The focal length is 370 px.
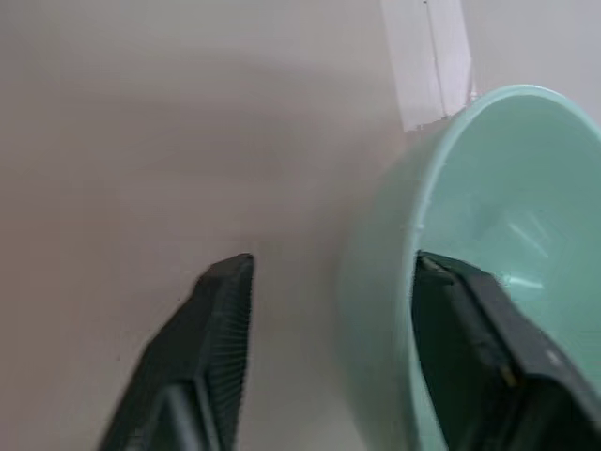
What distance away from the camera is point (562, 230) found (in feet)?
0.466

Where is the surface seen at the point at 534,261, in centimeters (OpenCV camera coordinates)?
(9.9, 1.5, 15.1)

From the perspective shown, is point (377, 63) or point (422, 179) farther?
point (377, 63)

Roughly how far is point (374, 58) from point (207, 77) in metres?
0.074

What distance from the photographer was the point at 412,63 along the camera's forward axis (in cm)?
16.5

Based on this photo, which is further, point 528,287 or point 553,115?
point 528,287

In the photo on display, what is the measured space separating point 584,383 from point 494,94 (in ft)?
0.213

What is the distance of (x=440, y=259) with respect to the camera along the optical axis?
0.081 meters

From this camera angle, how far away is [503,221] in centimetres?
14.6

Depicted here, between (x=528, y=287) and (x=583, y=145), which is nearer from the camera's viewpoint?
(x=583, y=145)

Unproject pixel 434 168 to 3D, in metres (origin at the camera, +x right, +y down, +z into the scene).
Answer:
(0.030, -0.012, 0.080)

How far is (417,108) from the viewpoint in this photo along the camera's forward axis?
0.537 feet

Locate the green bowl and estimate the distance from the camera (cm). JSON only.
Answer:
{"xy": [470, 244], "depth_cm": 14.7}

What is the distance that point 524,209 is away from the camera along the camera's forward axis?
0.143 metres

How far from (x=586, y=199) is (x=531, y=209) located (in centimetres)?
1.7

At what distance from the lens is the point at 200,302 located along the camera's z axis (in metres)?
0.072

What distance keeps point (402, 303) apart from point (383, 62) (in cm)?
11.9

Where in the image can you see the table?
(140,141)

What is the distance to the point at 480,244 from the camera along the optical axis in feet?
0.486
